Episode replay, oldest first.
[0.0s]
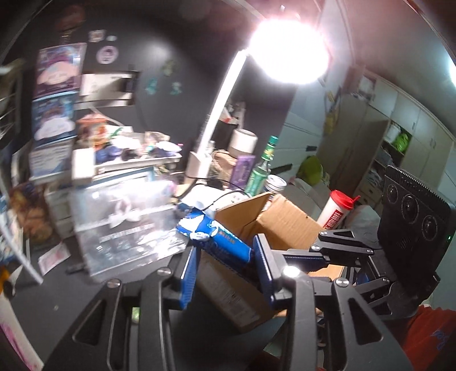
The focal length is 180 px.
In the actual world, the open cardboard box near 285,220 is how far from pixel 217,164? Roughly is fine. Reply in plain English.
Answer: The Euclidean distance from the open cardboard box near 285,220 to pixel 217,164 measures 360 mm.
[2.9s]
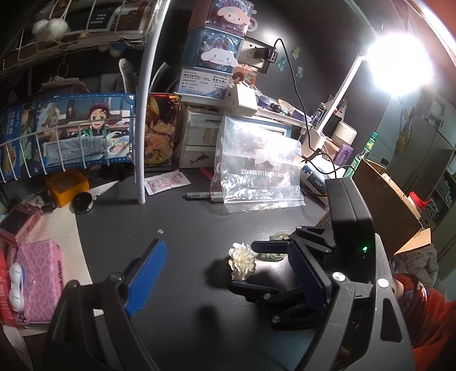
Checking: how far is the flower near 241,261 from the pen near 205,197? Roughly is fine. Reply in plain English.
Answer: The 3D distance between the flower near 241,261 and the pen near 205,197 comes to 147 mm.
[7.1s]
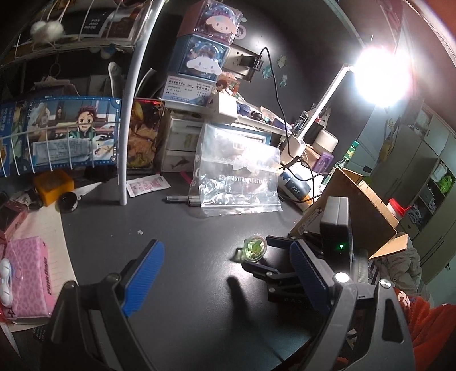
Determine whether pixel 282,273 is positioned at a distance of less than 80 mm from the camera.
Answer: no
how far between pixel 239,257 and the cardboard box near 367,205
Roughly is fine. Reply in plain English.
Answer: Pixel 239,257 and the cardboard box near 367,205 are 222 mm apart.
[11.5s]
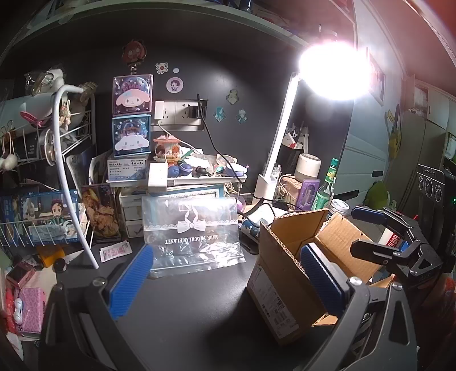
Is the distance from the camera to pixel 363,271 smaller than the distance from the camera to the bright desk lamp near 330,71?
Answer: yes
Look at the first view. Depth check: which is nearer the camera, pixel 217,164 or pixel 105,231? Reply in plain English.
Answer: Comparing pixel 217,164 and pixel 105,231, the smaller distance from the camera belongs to pixel 105,231.
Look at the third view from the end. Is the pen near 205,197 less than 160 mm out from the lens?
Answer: no
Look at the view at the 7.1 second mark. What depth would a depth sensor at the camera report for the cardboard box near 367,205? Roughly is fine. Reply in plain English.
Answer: The picture puts the cardboard box near 367,205 at a depth of 200 mm.
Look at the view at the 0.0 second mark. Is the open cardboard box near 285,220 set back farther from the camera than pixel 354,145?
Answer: no
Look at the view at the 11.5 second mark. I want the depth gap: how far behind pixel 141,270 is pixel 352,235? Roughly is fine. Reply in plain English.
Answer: Pixel 352,235 is more remote from the camera than pixel 141,270 by 167 mm.
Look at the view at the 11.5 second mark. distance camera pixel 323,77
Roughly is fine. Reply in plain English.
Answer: The estimated depth of pixel 323,77 from the camera is 299 mm.
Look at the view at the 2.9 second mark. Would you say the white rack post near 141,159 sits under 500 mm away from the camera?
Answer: yes
